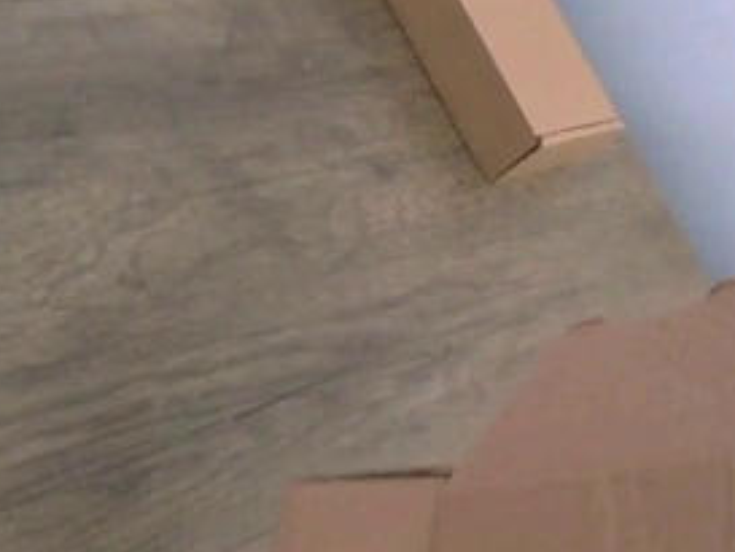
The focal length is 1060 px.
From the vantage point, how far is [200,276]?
0.516 m

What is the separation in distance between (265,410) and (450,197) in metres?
0.208

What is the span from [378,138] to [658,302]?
23.5 cm

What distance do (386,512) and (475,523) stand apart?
0.029m

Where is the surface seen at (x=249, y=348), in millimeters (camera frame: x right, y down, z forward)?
(-57, 36, 511)

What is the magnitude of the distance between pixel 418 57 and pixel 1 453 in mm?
382

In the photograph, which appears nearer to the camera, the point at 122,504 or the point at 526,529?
the point at 526,529

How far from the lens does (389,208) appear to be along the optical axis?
2.009 feet

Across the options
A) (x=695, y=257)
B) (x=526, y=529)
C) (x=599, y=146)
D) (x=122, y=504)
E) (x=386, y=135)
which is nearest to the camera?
(x=526, y=529)

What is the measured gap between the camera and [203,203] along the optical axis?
1.764 ft

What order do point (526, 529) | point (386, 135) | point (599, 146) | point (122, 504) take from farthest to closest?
point (599, 146) > point (386, 135) > point (122, 504) > point (526, 529)

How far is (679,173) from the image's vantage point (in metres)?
0.822

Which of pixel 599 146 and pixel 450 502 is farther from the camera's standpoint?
pixel 599 146

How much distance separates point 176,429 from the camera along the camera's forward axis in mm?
470

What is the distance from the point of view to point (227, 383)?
1.625 ft

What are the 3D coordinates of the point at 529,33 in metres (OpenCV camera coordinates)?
(0.103, -0.152, 0.677)

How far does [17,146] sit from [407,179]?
0.230 m

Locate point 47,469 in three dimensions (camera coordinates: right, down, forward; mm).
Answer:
(-130, 79, 429)

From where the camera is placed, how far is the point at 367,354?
0.553m

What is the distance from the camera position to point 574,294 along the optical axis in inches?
26.42

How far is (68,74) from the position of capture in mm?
527

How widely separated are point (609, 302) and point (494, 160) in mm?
123
